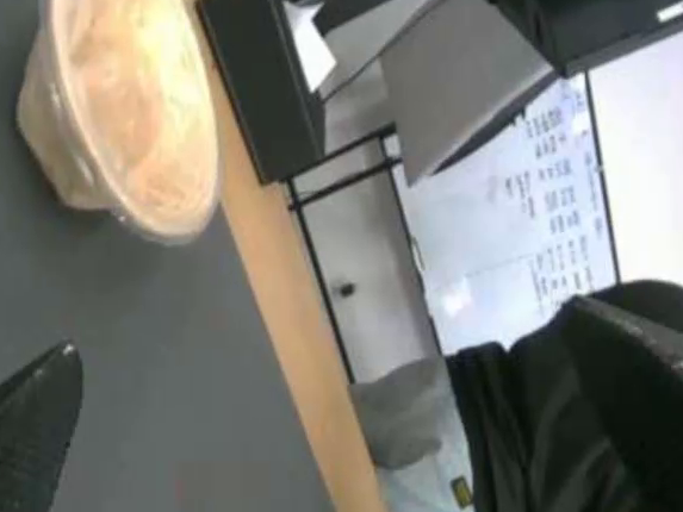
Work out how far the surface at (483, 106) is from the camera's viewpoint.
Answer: The depth is 173.6 cm.
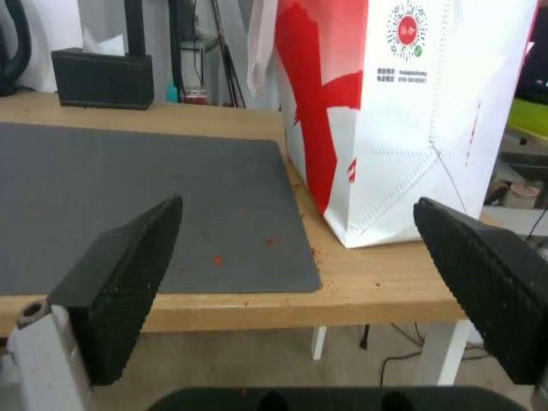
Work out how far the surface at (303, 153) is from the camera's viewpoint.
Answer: The depth is 38.3 cm.
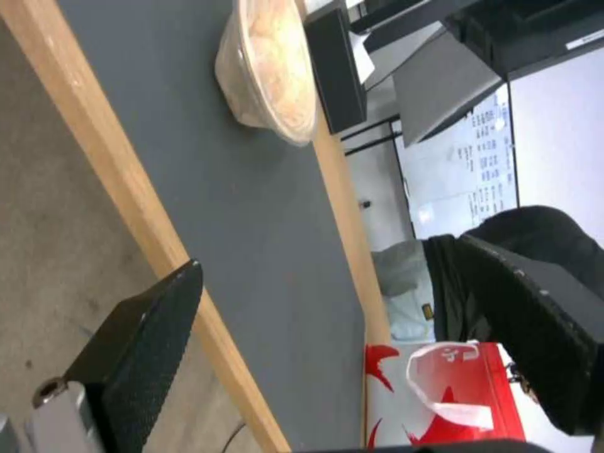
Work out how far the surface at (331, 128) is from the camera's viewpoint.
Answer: The depth is 76.4 cm.
